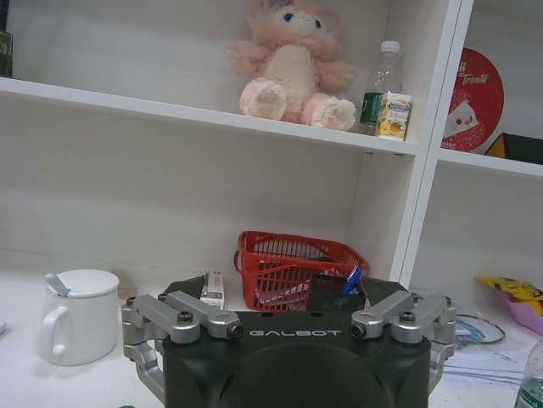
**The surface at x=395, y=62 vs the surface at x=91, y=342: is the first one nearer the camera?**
No

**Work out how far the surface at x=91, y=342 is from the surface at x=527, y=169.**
Looks like 71.3cm.

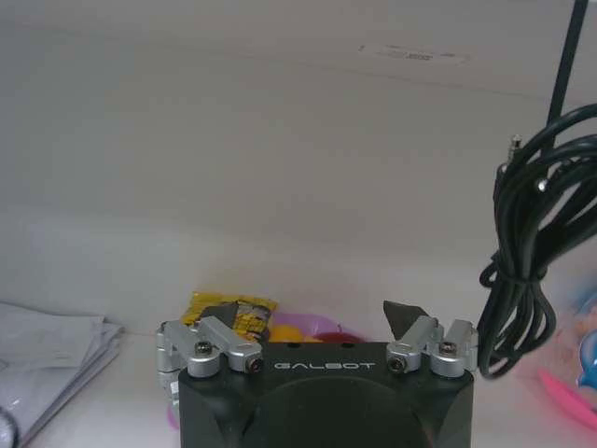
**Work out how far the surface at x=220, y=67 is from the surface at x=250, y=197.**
Looks like 15.9cm.

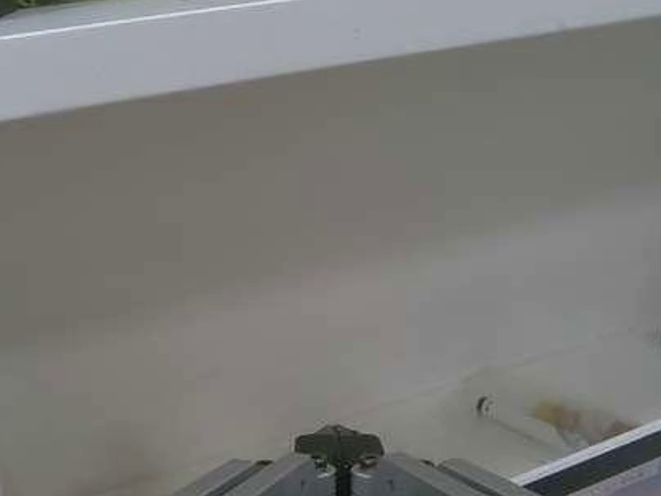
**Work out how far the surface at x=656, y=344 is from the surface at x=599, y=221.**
Looks like 14.3cm.

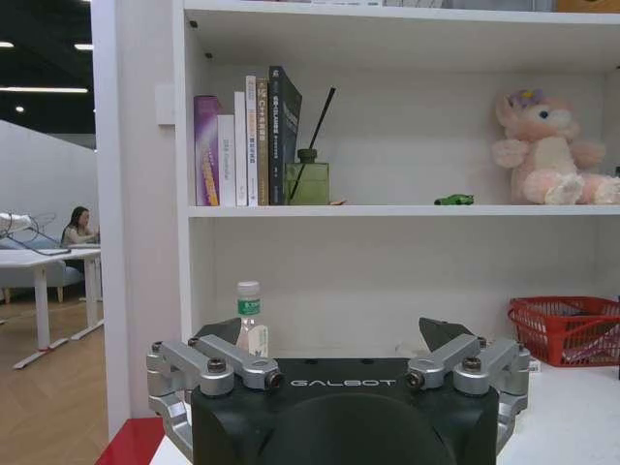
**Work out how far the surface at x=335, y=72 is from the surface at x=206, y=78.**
Looks like 29.6cm.

